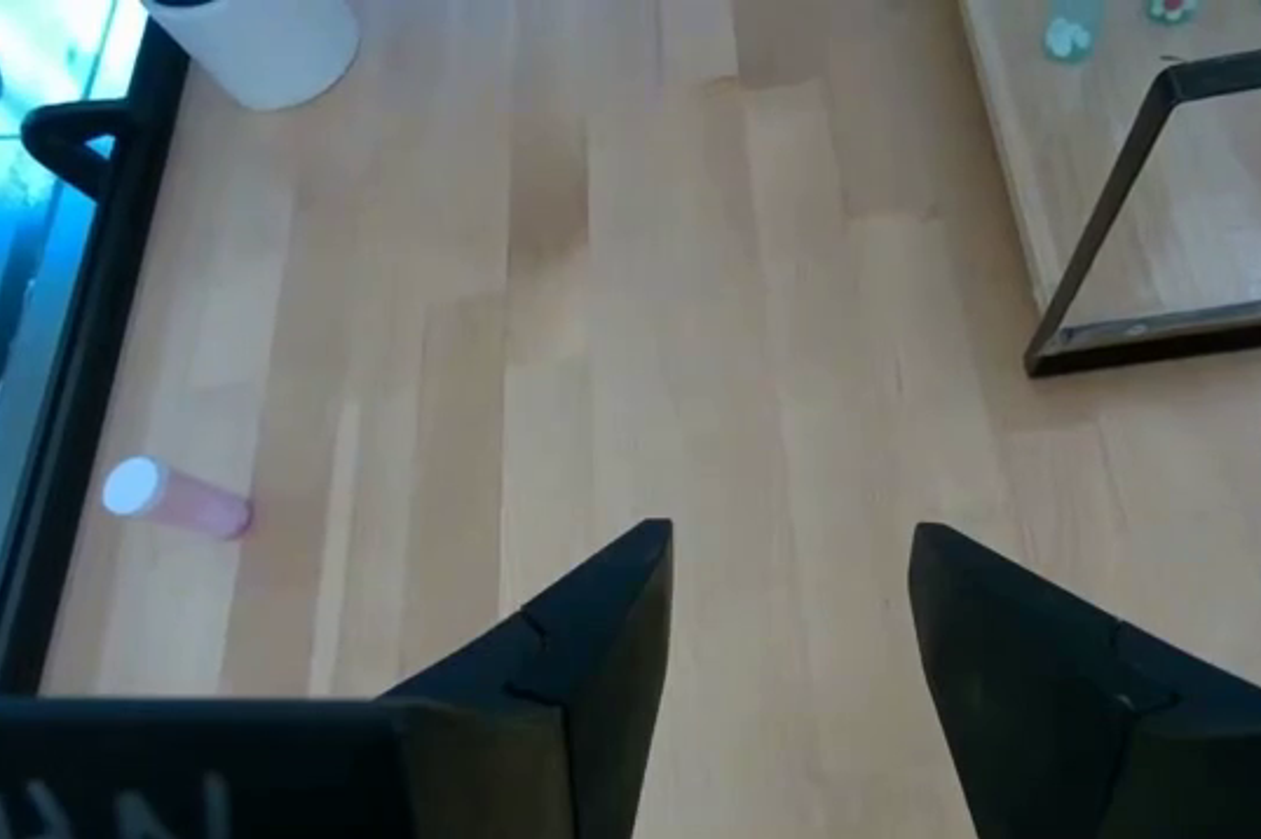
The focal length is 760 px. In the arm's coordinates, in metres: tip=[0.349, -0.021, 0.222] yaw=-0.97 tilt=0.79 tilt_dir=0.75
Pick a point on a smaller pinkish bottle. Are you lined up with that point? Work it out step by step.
Smaller pinkish bottle: pixel (153, 493)
Where the gripper would land if lowered vertically: (835, 704)
Gap right in the image ~ -0.294 m
Gap up in the image ~ 0.085 m
Image right, in the arm's axes = (cos(yaw), sin(yaw)) = (cos(-0.97), sin(-0.97)) = (0.565, -0.825)
Image up, in the arm's axes = (-sin(yaw), cos(yaw)) = (0.825, 0.565)
Move = gap right * image right + gap up * image up = -0.294 * (0.565, -0.825) + 0.085 * (0.825, 0.565) = (-0.096, 0.291) m
Goal = tip + move = (0.349, -0.021) + (-0.096, 0.291) = (0.253, 0.270) m
Length of the move = sqrt((-0.096)**2 + 0.291**2) = 0.306 m
Lined up (within 0.02 m)? 0.306 >= 0.02, so no
